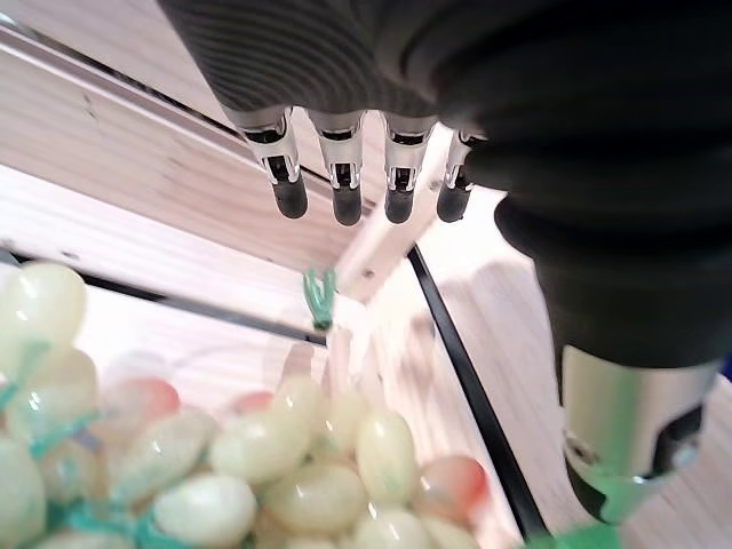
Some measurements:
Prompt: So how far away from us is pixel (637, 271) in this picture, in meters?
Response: 0.049 meters.

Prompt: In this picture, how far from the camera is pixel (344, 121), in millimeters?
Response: 122 millimeters.

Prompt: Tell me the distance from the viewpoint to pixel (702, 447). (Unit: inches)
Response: 3.6 inches.

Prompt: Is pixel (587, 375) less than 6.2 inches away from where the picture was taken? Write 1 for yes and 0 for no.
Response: 1

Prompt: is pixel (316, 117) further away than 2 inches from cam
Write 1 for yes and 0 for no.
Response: 1

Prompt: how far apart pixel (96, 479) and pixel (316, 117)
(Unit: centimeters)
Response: 11.3 centimeters.

